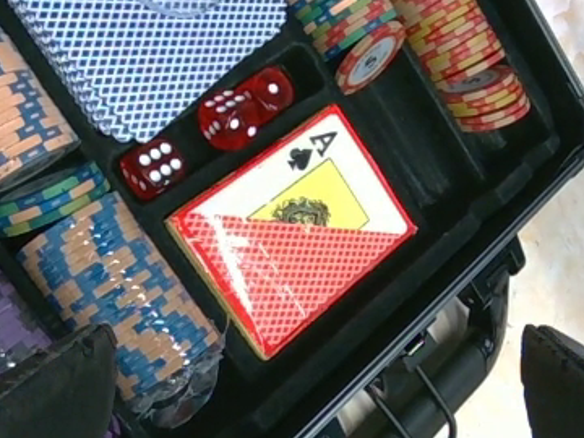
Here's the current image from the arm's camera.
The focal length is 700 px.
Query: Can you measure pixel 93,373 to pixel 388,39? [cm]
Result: About 21.7 centimeters
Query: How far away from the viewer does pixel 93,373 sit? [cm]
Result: About 13.4 centimeters
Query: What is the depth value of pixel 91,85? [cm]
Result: About 25.1 centimeters
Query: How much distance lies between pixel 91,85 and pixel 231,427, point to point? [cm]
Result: About 13.0 centimeters
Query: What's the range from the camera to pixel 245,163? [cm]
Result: About 28.4 centimeters
